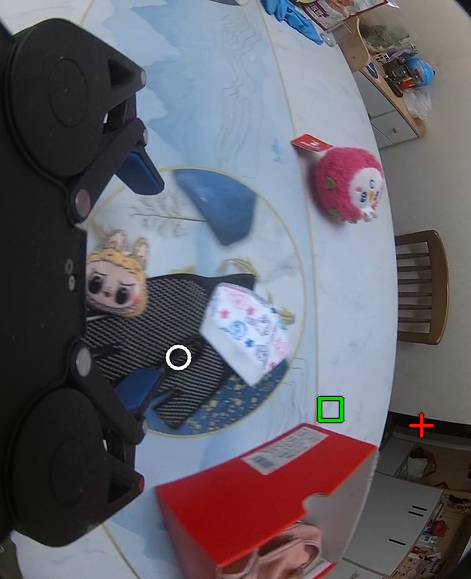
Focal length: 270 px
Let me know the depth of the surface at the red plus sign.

2056 mm, roughly.

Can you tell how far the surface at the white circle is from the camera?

212 mm, roughly.

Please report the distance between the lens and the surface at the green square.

Around 342 mm.

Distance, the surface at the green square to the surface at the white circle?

About 259 mm, straight-line.

